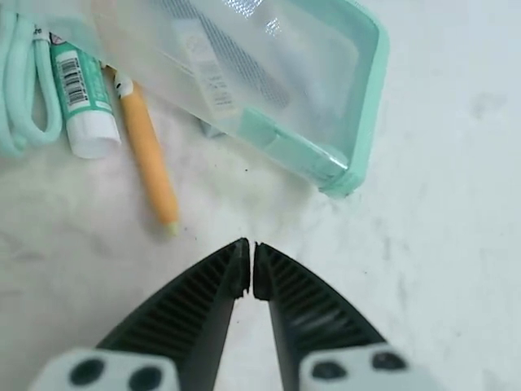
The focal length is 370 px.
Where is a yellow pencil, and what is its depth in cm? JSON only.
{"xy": [148, 159], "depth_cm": 16.0}
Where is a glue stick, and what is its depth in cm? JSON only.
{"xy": [78, 94], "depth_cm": 14.8}
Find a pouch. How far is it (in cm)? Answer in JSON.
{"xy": [370, 90], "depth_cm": 18.6}
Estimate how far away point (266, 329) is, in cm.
15.9
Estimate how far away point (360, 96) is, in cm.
18.5
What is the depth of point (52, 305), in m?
0.136
